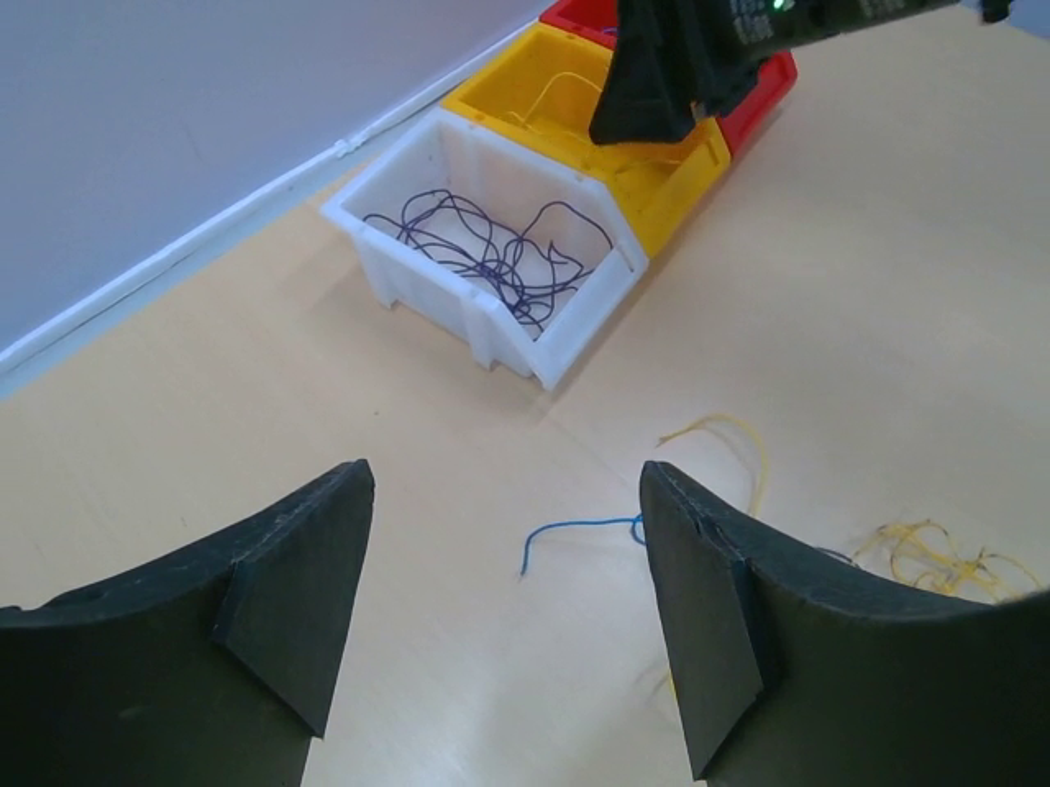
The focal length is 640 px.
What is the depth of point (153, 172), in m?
0.46
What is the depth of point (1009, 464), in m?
0.39
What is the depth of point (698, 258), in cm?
47.6
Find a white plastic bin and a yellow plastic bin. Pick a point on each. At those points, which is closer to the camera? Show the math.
White plastic bin: at (453, 154), depth ≈ 45.8 cm
Yellow plastic bin: at (537, 90), depth ≈ 51.3 cm
Depths: 45.8 < 51.3
Answer: white plastic bin
